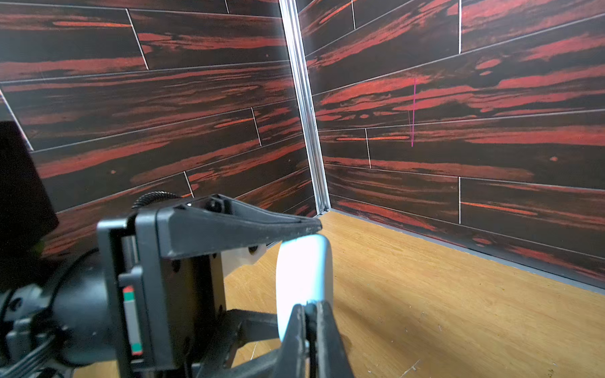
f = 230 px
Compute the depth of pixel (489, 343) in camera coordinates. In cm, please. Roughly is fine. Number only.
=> 32
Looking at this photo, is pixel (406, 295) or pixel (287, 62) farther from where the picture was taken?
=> pixel (287, 62)
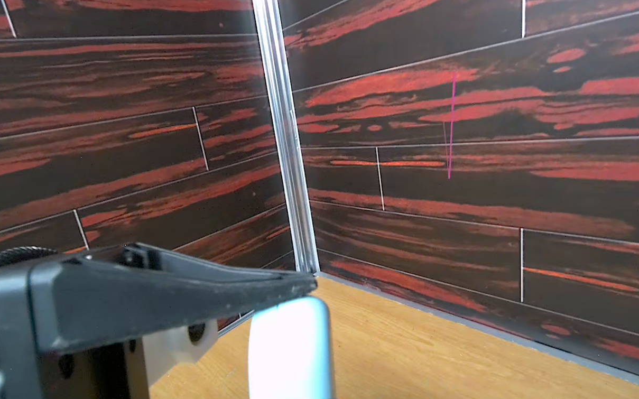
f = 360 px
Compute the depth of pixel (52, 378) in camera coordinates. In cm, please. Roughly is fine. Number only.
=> 8
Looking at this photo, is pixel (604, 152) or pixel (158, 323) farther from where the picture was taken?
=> pixel (604, 152)
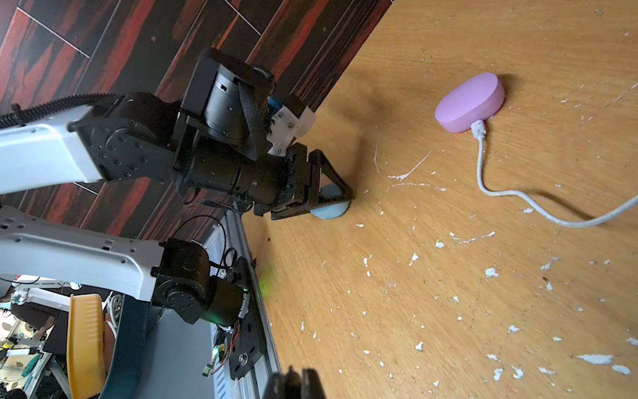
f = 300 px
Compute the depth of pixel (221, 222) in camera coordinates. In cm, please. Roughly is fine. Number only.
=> 73
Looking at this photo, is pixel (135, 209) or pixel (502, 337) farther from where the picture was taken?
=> pixel (135, 209)
